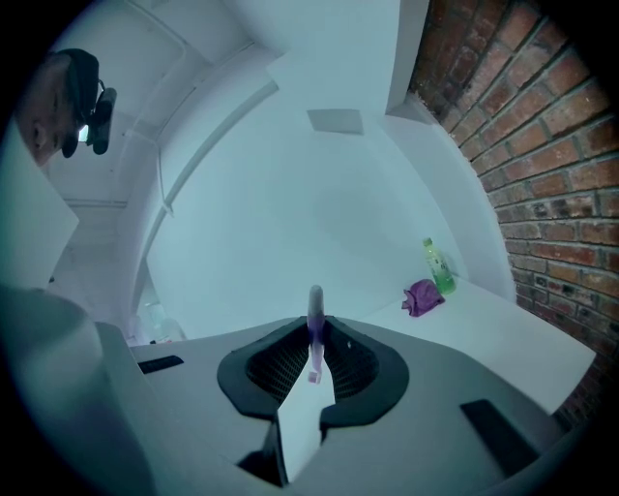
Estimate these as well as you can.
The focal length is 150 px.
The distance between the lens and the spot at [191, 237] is 33.7 in.
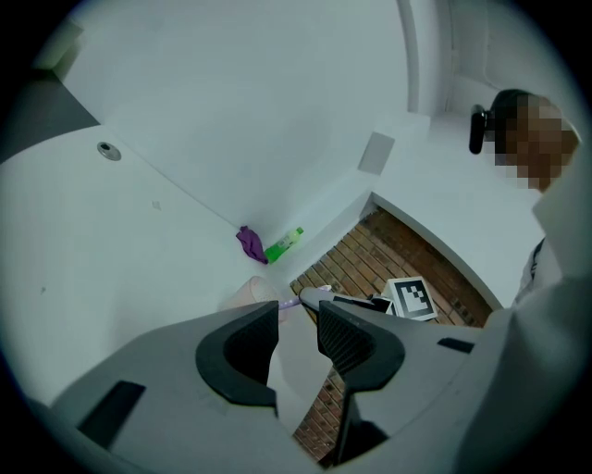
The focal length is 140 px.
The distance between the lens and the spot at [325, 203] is 28.1 in.
